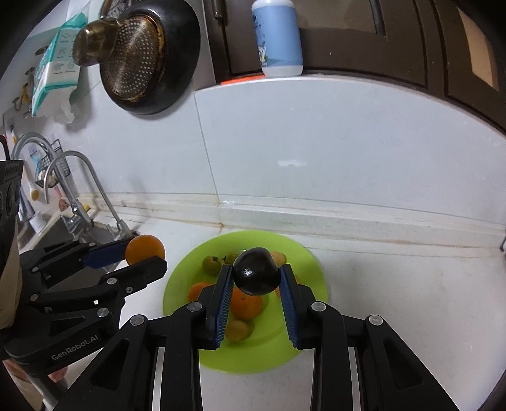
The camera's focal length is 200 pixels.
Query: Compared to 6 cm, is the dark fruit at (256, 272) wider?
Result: no
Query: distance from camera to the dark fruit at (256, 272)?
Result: The depth is 0.104 m.
